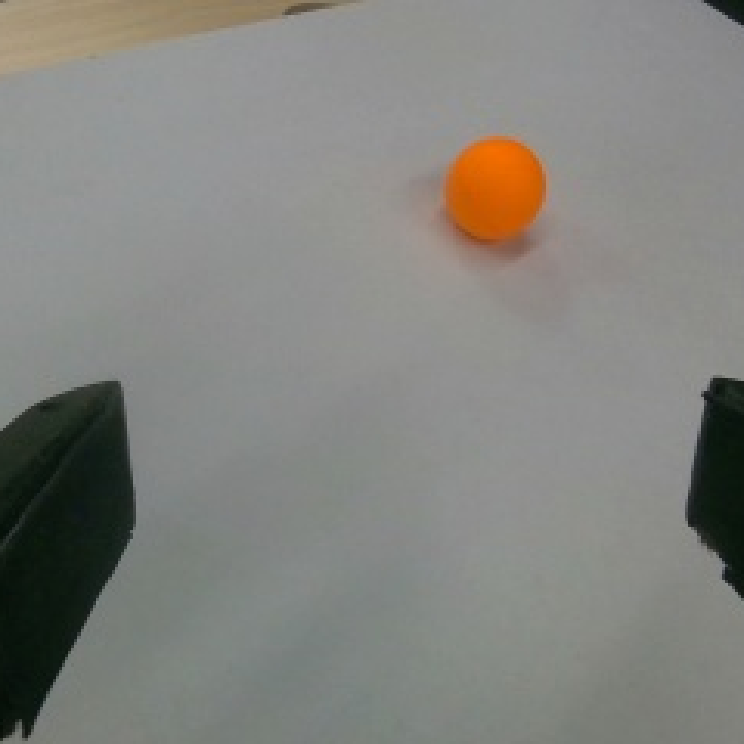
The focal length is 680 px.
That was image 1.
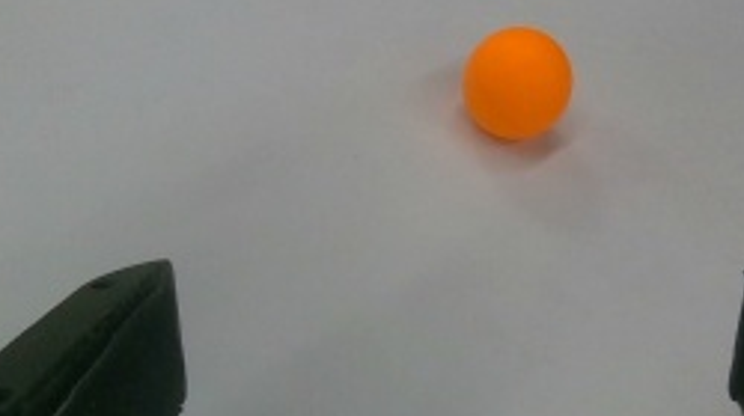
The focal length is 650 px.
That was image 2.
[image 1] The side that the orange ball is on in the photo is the right.
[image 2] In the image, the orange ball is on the right.
